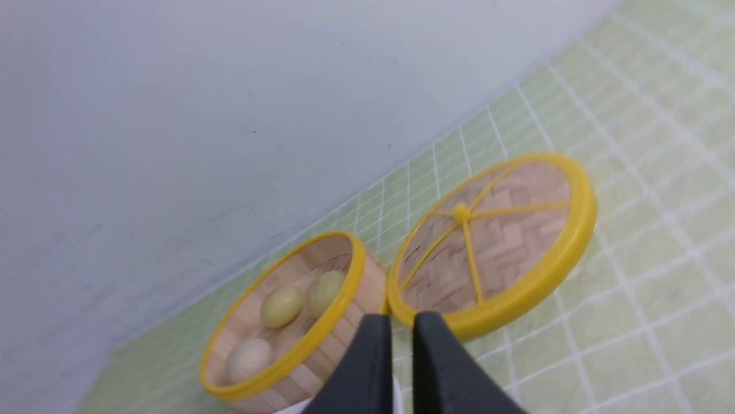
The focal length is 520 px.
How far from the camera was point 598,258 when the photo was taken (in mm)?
410

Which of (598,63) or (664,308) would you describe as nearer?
(664,308)

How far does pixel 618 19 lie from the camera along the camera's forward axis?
26.82 inches

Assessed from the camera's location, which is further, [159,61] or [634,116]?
[159,61]

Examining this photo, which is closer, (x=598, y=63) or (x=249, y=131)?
(x=598, y=63)

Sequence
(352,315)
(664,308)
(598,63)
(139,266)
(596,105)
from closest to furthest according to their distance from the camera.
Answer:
(664,308) → (352,315) → (596,105) → (598,63) → (139,266)

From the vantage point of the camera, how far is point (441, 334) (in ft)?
0.347

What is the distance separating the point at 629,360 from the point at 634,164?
0.630ft

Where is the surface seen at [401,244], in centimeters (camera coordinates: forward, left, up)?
(62.7, -2.7, -3.3)

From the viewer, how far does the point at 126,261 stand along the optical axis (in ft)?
2.939

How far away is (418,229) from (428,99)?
266mm

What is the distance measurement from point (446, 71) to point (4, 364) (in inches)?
39.03

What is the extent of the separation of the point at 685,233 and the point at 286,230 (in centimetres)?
61.7

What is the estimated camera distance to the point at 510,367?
1.280 feet

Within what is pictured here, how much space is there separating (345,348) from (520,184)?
426 millimetres

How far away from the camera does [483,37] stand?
711 mm

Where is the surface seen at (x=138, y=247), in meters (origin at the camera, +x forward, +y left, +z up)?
(0.881, 0.404, -0.052)

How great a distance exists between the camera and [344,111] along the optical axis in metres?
0.761

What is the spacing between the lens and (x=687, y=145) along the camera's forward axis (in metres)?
0.428

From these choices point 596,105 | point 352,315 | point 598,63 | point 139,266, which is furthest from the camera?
point 139,266

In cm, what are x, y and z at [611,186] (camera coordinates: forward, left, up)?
(45.6, -20.3, 2.6)

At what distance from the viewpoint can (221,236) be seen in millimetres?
872

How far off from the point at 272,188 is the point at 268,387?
16.18 inches
